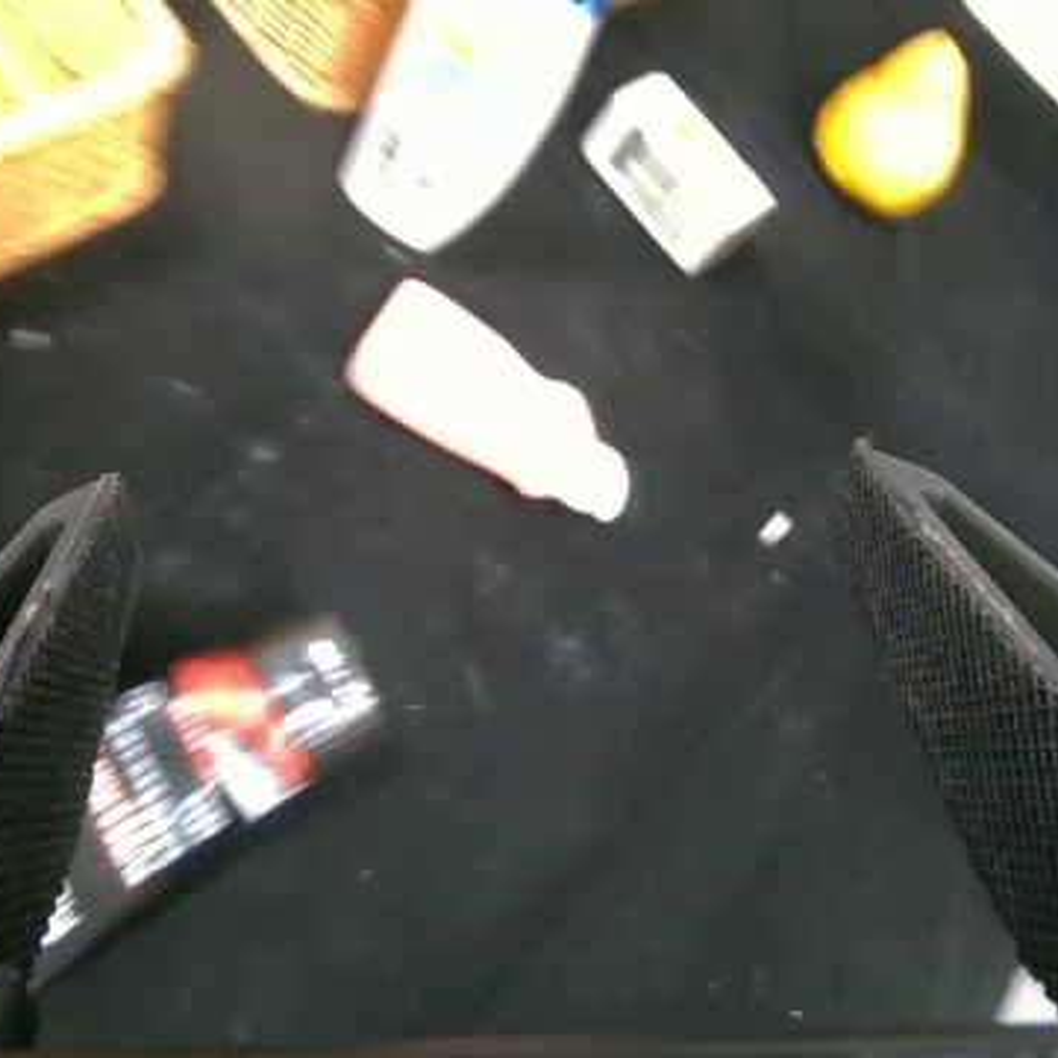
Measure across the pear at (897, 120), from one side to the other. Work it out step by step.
True size ≈ 7.8 cm
Edges: (868, 72), (942, 192)
Size in pixels = √((942 - 868)² + (192 - 72)²) = 141 px
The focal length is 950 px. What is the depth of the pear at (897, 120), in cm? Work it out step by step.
Distance from the camera = focal length × true size / size in pixels = 950 × 7.8 / 141 = 52.6 cm
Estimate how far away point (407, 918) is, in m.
0.31
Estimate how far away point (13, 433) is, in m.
0.32
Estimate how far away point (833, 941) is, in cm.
35.8
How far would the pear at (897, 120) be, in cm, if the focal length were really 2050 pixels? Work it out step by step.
Distance from the camera = focal length × true size / size in pixels = 2050 × 7.8 / 141 = 113.4 cm
